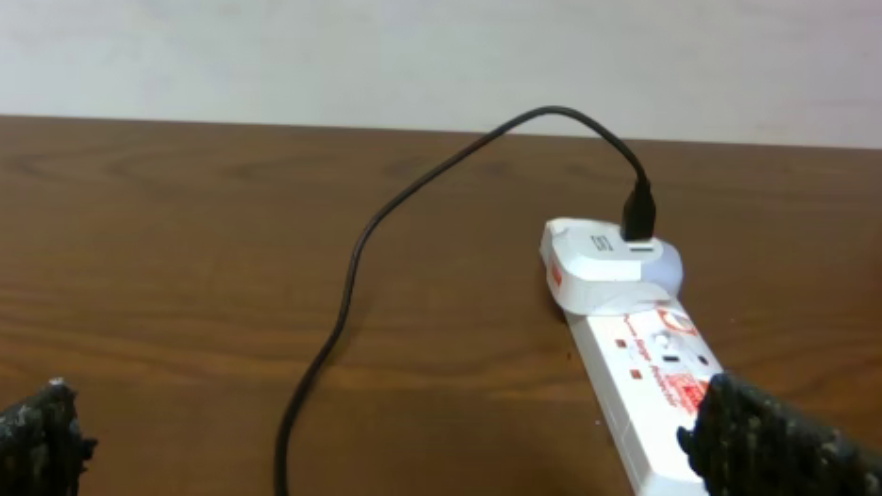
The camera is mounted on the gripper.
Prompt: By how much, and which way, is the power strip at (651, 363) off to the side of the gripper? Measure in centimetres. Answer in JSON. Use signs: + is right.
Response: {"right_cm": 13.6}

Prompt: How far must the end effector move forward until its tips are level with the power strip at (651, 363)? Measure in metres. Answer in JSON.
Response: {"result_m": 0.175}

